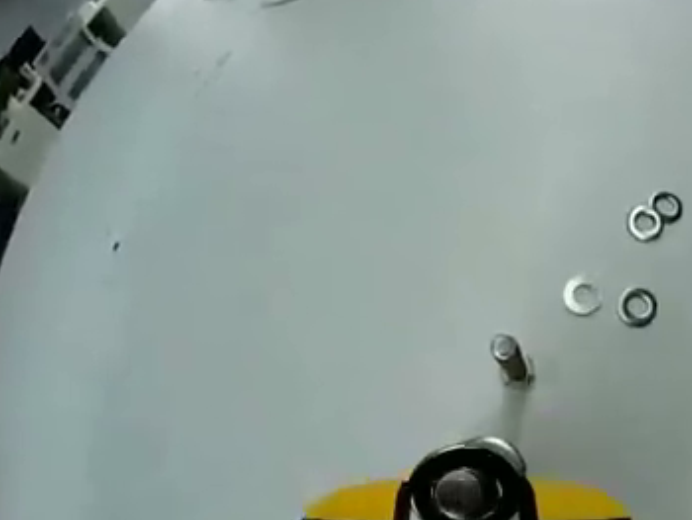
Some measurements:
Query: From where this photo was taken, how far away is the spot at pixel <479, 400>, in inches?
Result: approximately 7.2 inches
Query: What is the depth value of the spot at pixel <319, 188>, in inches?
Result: approximately 11.0 inches
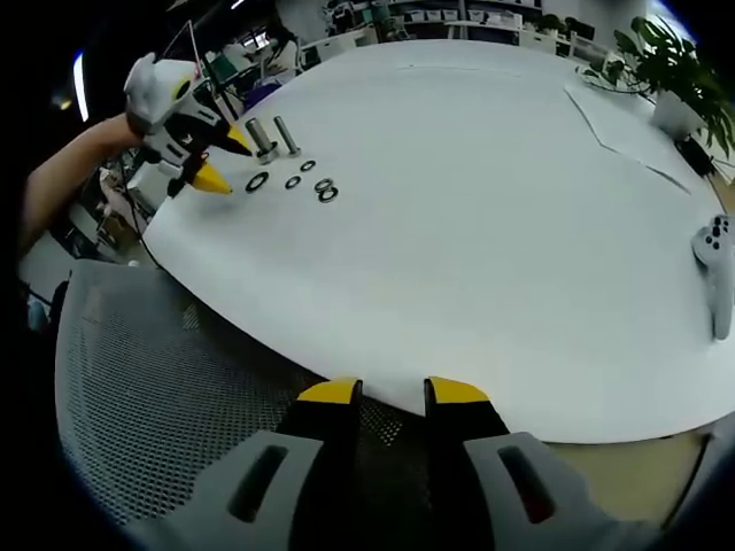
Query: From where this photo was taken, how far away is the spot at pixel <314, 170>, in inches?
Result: approximately 9.5 inches
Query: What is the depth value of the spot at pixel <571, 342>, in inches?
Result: approximately 4.3 inches
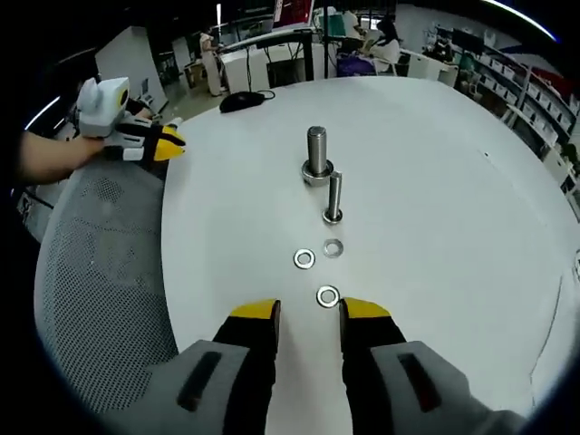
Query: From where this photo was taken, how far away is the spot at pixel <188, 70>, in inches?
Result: approximately 142.7 inches
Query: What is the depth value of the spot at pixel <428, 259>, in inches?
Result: approximately 6.2 inches
